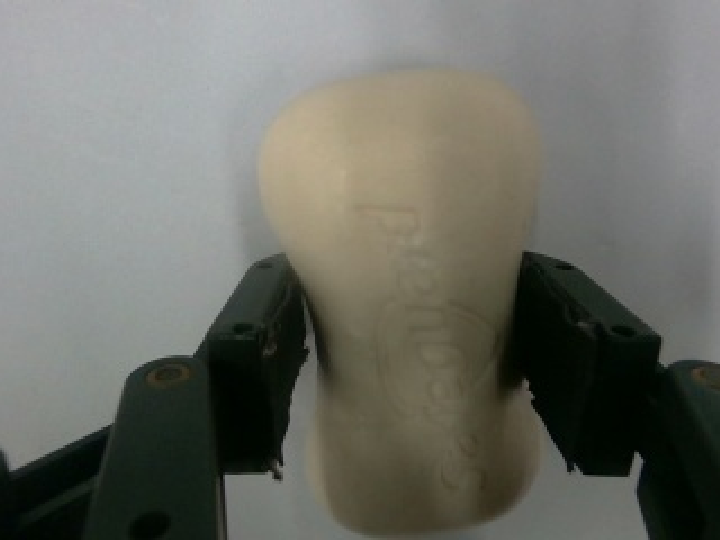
Of the point at [478, 358] and the point at [628, 129], the shallower in depth is the point at [478, 358].
The range from the camera to the soap seen at [406, 282] is 2.8 in.
In camera coordinates, the point at [563, 379] has a depth of 3.0 in.
The estimated depth of the point at [14, 399] from the camera is 4.6 in.
Going straight from the point at [619, 181] to the soap seen at [406, 282] covers 2.8 in.
